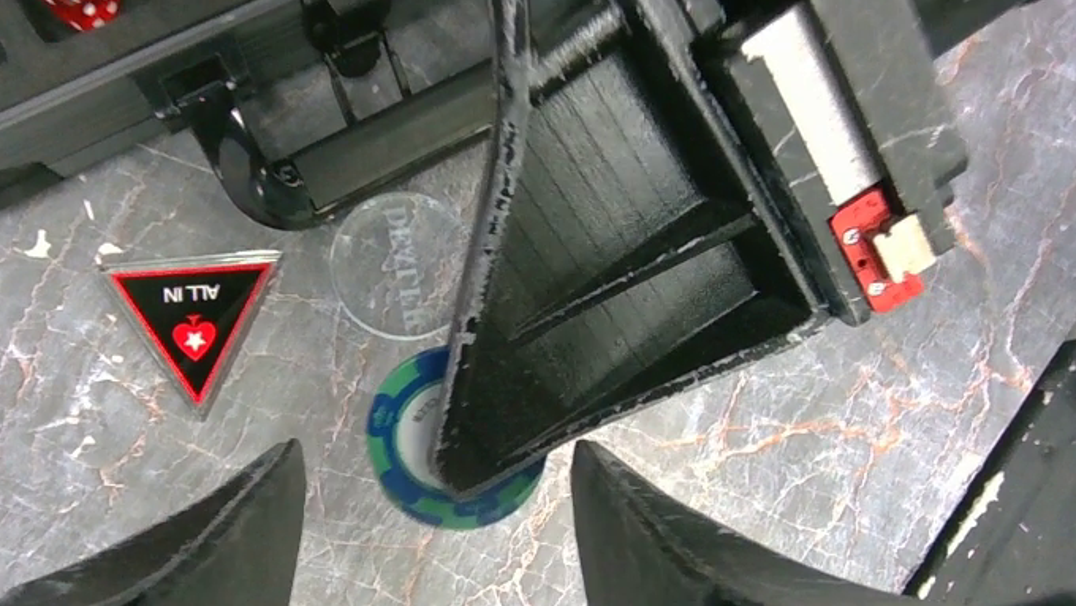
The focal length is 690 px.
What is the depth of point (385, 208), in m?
0.268
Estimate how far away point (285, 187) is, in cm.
24.6
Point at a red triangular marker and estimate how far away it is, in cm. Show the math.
Position in the image: (192, 299)
Opposite edges: (191, 261), (207, 409)
Span in pixels = √((207 − 191)² + (409 − 261)²) = 149 px
Real span ≈ 5.5 cm
Depth = focal length × real span ÷ span in pixels = 690 × 5.5 ÷ 149 = 25.5 cm
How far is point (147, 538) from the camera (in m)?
0.093
